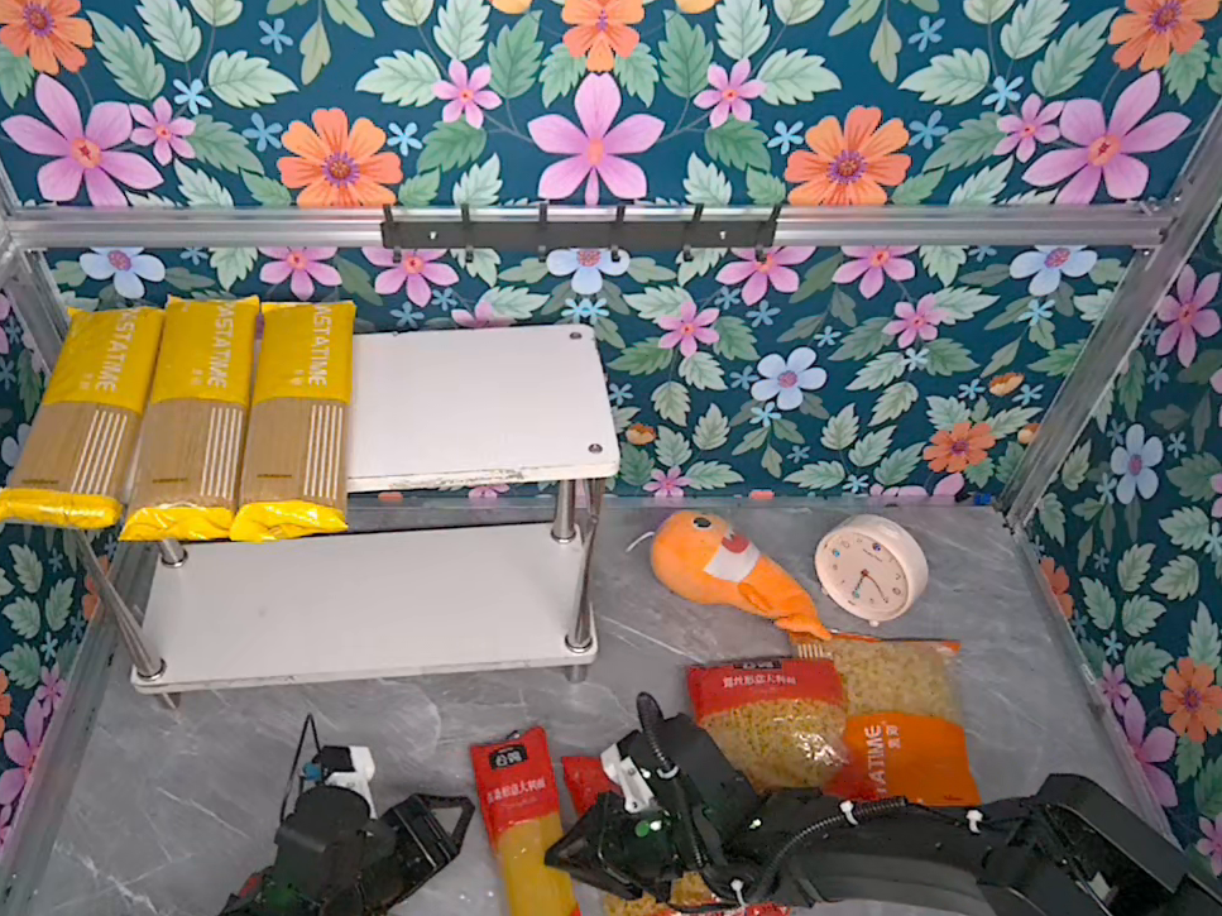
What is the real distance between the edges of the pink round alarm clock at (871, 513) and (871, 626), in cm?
14.0
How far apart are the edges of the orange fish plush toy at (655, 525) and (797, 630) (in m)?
0.20
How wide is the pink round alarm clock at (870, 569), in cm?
13.1
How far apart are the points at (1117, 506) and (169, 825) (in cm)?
111.7
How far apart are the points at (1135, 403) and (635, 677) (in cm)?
64.3
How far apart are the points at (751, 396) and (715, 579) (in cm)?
24.9
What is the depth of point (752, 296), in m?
1.04
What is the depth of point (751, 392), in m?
1.14
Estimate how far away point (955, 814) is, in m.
0.56
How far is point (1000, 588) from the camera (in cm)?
114.6
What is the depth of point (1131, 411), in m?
1.05
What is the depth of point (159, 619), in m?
1.05
